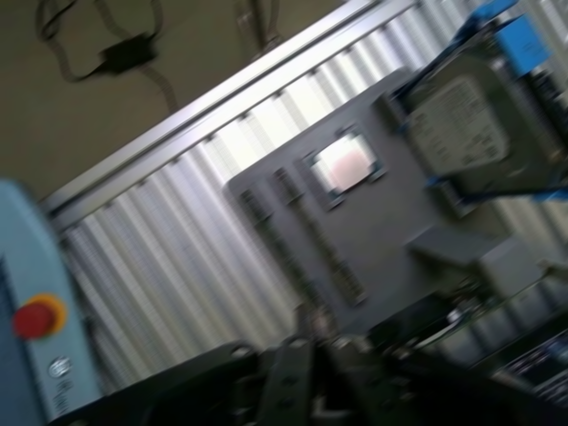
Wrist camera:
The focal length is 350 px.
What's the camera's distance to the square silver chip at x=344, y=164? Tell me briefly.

That's 12.5 inches.

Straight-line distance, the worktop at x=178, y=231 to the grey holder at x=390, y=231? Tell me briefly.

Just about 8.1 inches.

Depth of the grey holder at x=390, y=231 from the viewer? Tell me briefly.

Estimated at 13.1 inches.

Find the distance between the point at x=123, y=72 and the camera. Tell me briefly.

Roughly 45.8 inches from the viewpoint.

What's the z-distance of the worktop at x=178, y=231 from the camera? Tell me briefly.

That's 13.5 inches.

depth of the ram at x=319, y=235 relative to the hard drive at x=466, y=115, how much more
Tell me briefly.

By about 4.0 inches.

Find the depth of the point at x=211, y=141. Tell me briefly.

It's 13.5 inches away.

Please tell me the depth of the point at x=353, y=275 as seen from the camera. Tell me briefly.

It's about 12.3 inches away.

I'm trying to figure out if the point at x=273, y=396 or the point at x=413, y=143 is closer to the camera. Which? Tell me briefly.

The point at x=273, y=396 is nearer the lens.

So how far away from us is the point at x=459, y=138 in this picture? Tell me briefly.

About 9.9 inches.

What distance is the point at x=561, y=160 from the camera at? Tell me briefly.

Maybe 7.3 inches.

